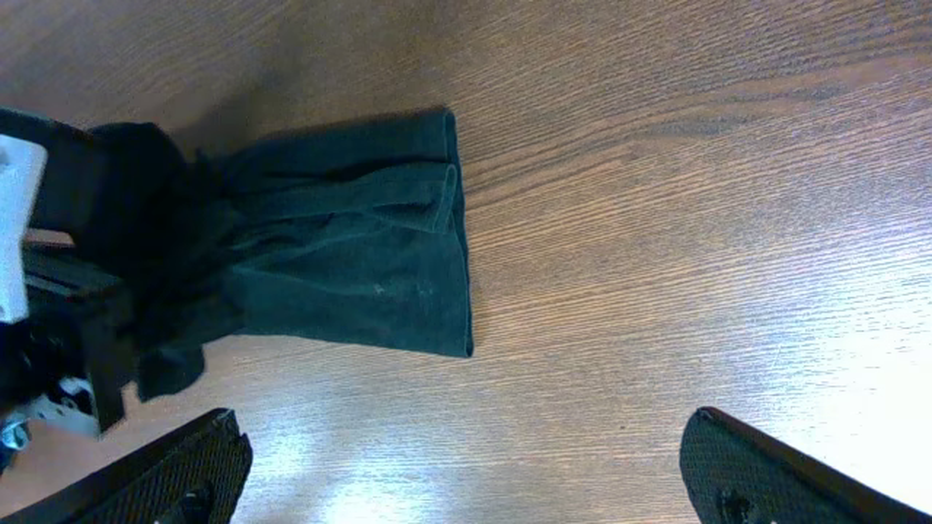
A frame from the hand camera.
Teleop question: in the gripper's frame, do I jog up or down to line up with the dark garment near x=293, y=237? Shift down.
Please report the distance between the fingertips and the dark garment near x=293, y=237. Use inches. That's about 11.6 in.
